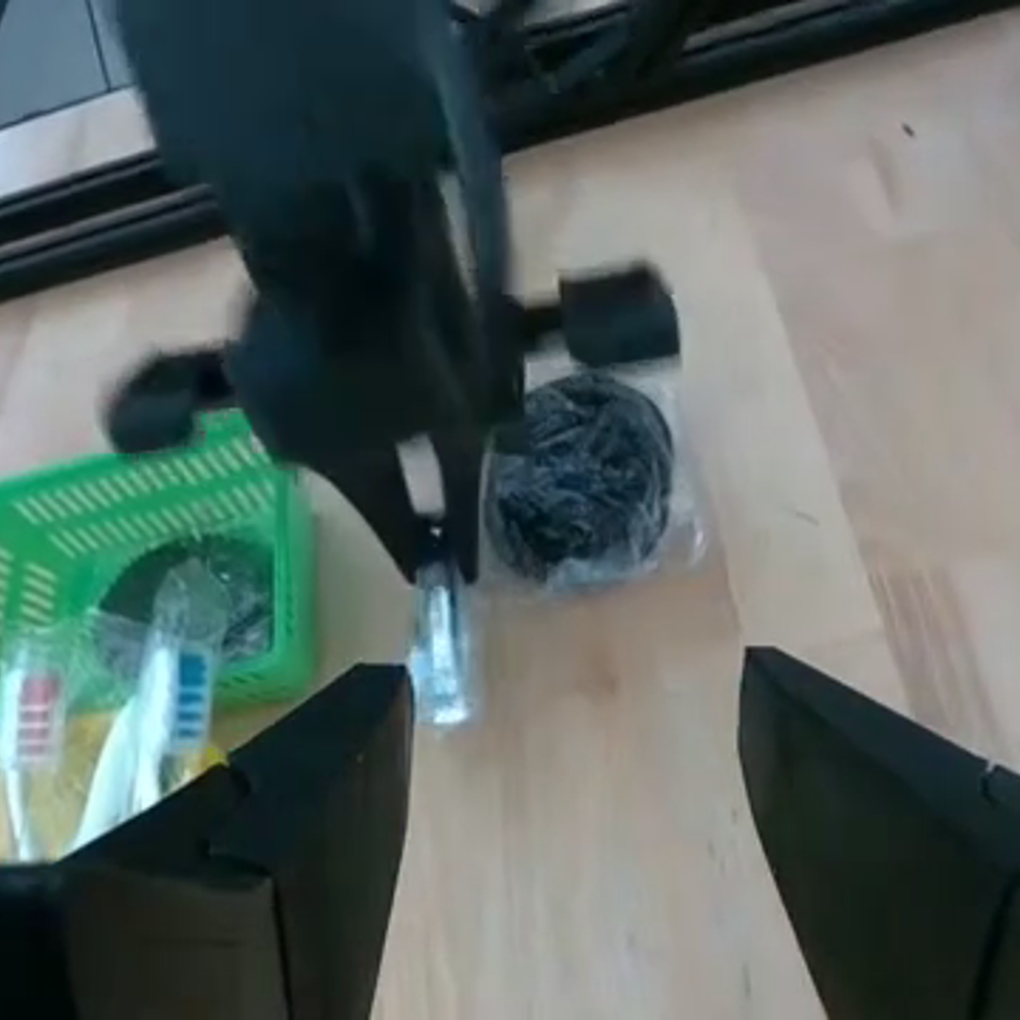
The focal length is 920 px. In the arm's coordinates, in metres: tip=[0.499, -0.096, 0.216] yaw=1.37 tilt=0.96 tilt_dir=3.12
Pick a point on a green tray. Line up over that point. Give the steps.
Green tray: at (55, 525)
Going straight down, the gripper lands at: (695, 956)
Offset right in the picture ~ -0.253 m
Offset up in the picture ~ 0.179 m
Picture right, in the arm's axes = (cos(yaw), sin(yaw)) = (cos(1.37), sin(1.37)) = (0.199, 0.980)
Picture up, in the arm's axes = (-sin(yaw), cos(yaw)) = (-0.980, 0.199)
Move = offset right * picture right + offset up * picture up = -0.253 * (0.199, 0.980) + 0.179 * (-0.980, 0.199) = (-0.226, -0.212) m
New position = tip + move = (0.499, -0.096) + (-0.226, -0.212) = (0.273, -0.308) m
Length of the move = sqrt((-0.226)**2 + (-0.212)**2) = 0.310 m
Lined up before the move (within 0.02 m)? 0.310 >= 0.02, so no
